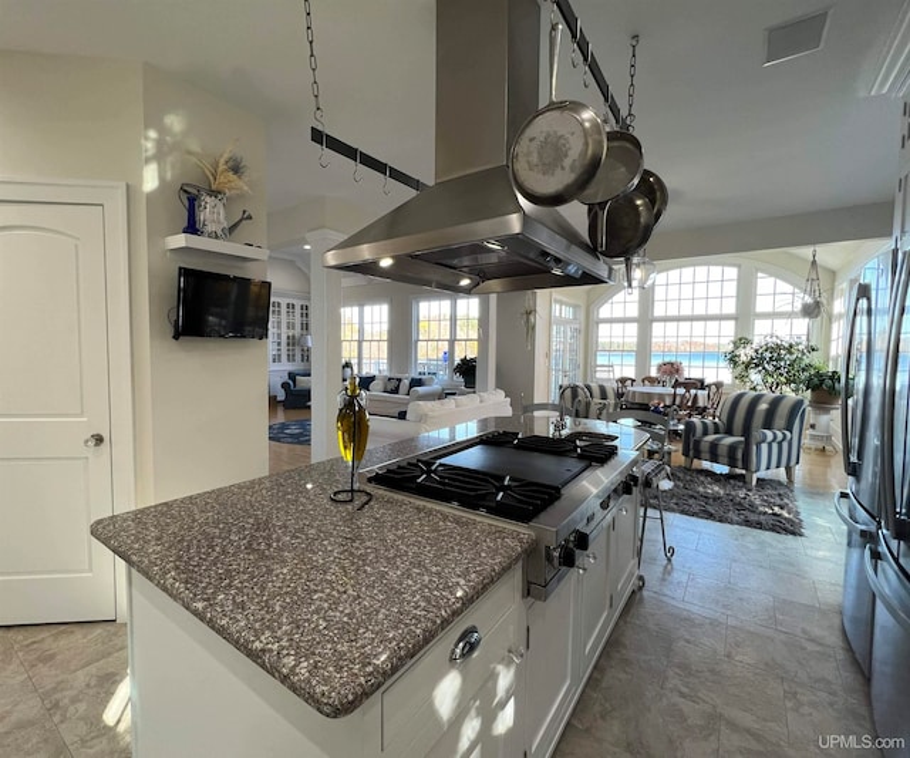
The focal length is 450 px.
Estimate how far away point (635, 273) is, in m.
3.443
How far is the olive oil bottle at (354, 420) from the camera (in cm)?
139.9
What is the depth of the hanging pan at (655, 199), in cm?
203.1
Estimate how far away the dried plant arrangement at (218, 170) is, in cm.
244.5
